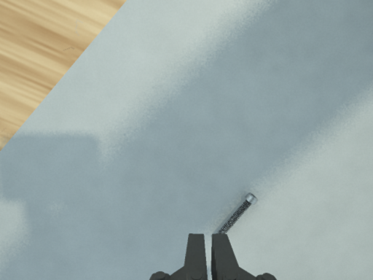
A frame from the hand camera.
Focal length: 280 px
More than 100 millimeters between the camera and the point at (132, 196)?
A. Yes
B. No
A.
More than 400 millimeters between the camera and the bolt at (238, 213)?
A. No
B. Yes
A.
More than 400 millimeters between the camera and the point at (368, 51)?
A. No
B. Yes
A.
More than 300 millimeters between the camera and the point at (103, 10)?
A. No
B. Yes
A.
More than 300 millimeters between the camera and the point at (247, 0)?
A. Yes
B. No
B.
